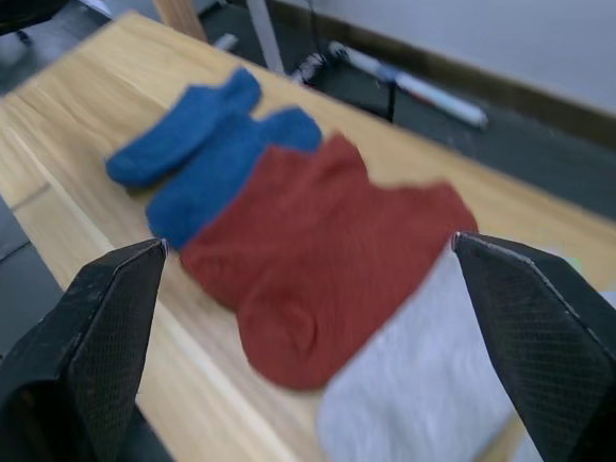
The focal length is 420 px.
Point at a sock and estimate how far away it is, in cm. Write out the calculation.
Position in the image: (170, 143)
Opposite edges: (113, 180), (251, 75)
Span in pixels = sqrt((251 - 113)^2 + (180 - 75)^2) = 173 px
Physical span ≈ 17.7 cm
Depth = focal length * physical span / span in pixels = 420 * 17.7 / 173 = 43.0 cm
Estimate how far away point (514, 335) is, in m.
0.078
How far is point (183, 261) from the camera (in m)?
0.307
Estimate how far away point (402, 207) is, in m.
0.303
